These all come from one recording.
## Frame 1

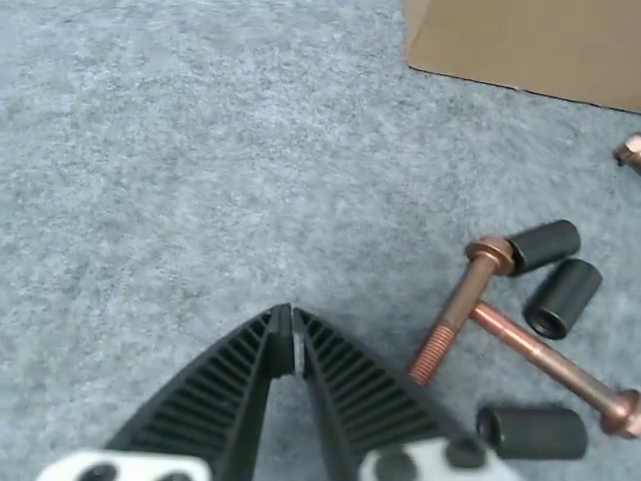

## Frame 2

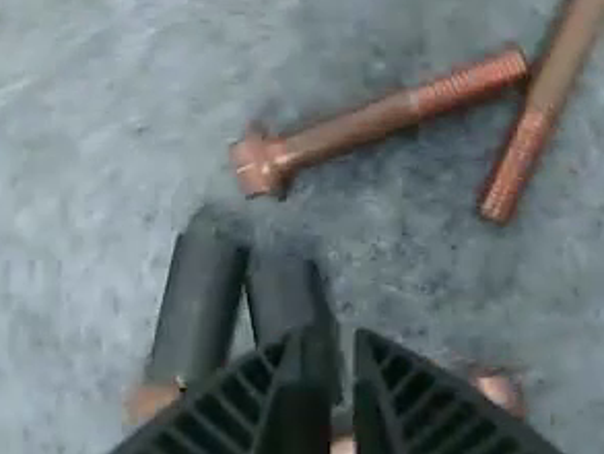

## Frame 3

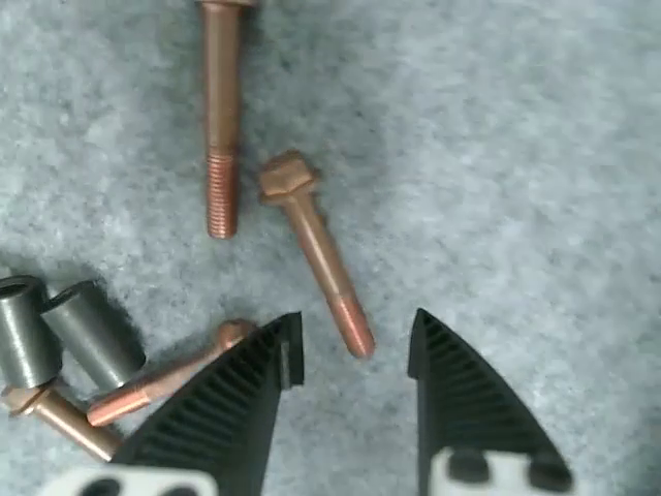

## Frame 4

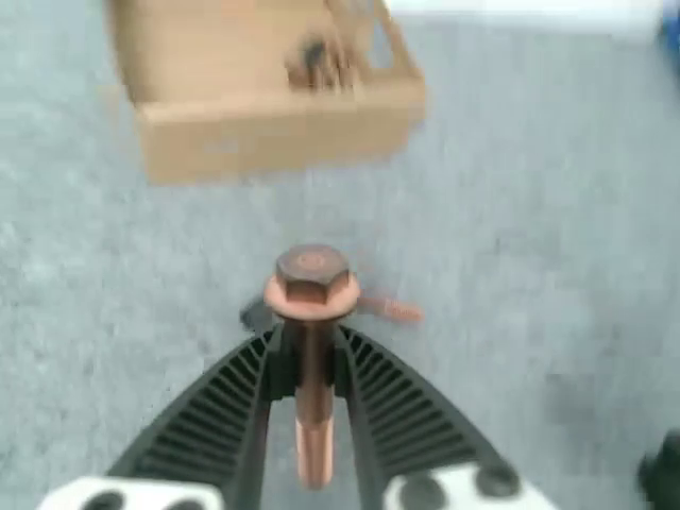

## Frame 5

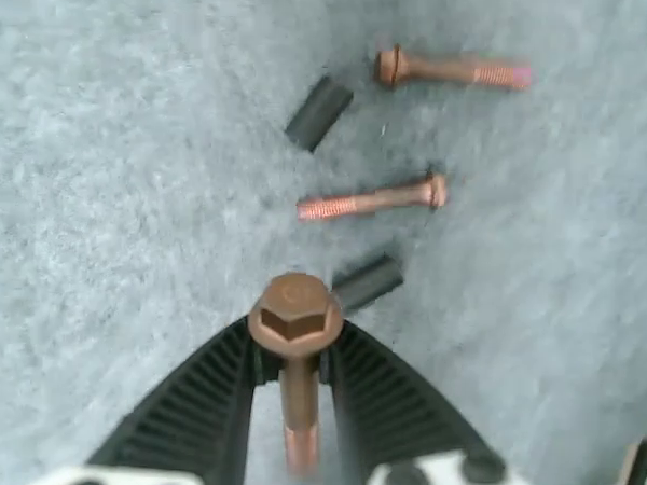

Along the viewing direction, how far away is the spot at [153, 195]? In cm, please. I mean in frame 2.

24.5 centimeters or so.

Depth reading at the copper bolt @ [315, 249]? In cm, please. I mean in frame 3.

About 14.5 centimeters.

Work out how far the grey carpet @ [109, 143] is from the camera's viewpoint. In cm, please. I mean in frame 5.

Somewhere near 24.1 centimeters.

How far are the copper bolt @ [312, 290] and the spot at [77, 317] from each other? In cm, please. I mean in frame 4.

The distance is about 22.3 centimeters.

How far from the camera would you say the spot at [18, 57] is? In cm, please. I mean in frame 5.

Around 23.4 centimeters.

